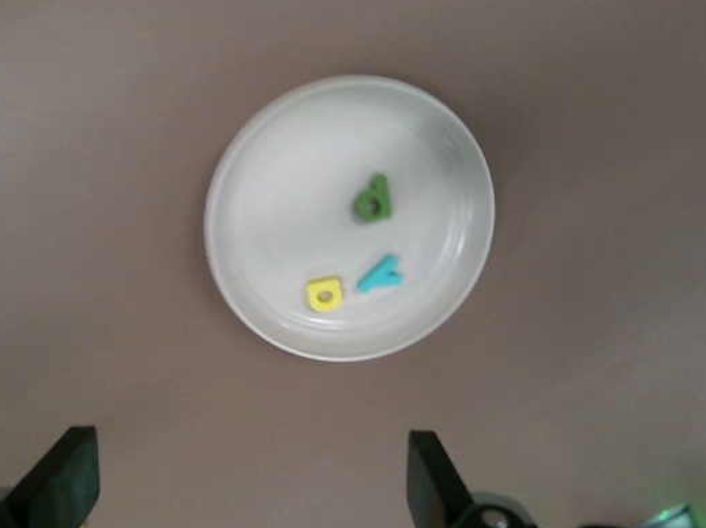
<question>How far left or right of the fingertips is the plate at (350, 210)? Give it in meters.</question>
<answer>0.054 meters right</answer>
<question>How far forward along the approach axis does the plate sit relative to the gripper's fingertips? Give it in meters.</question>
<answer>0.218 meters</answer>
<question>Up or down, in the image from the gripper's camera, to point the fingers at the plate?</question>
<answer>up</answer>
